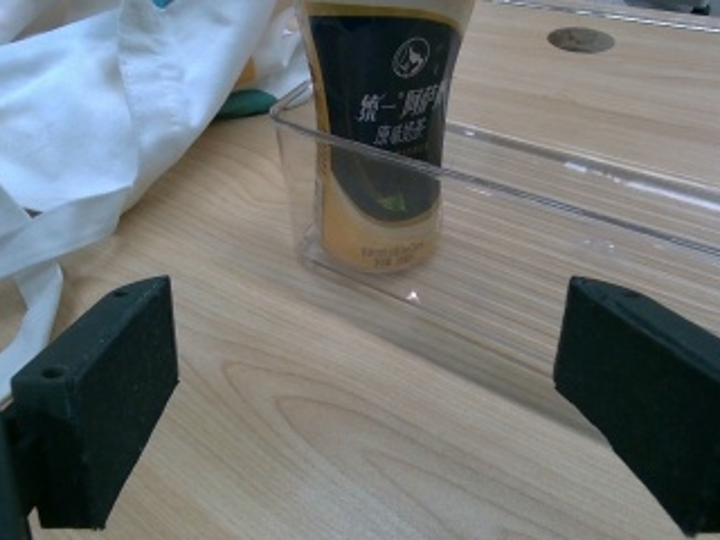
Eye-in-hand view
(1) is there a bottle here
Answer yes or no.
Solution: yes
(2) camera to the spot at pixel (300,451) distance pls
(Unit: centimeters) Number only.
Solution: 17.5
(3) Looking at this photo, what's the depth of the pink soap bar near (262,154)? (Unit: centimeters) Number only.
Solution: can't see any pink soap bar
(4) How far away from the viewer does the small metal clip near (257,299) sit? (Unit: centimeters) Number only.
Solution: not visible
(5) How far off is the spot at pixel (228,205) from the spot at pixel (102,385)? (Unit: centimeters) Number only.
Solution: 21.3
